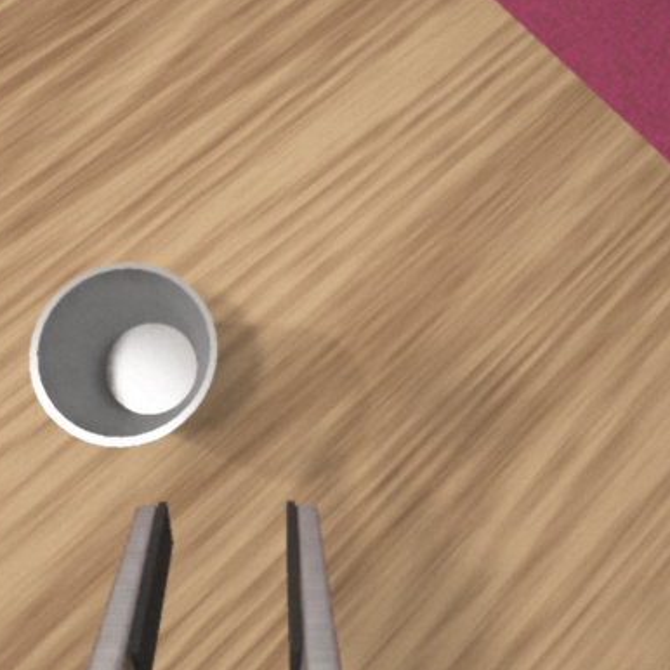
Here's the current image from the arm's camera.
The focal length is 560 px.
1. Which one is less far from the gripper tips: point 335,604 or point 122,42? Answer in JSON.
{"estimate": "point 335,604"}
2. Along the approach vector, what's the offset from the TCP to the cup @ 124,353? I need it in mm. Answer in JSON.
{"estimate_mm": 178}
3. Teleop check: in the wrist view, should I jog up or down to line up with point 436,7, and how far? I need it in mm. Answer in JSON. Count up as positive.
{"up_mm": 76}
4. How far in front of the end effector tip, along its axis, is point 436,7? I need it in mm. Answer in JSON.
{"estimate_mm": 363}
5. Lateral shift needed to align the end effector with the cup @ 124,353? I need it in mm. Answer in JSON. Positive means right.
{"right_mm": -77}
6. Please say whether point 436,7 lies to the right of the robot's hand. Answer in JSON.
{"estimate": true}
